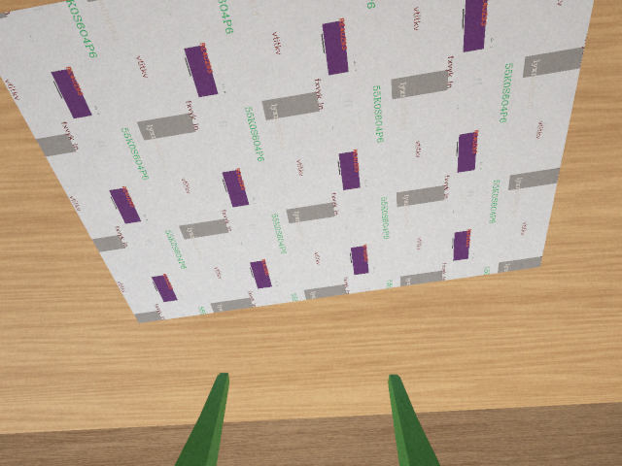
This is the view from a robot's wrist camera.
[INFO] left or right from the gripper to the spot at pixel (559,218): Right.
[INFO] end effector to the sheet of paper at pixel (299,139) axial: 140 mm.
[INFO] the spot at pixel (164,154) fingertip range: 162 mm.
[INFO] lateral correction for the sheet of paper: Left by 6 mm.
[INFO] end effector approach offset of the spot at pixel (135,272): 137 mm.
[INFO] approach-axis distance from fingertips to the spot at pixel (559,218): 148 mm.
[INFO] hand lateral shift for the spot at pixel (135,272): Left by 120 mm.
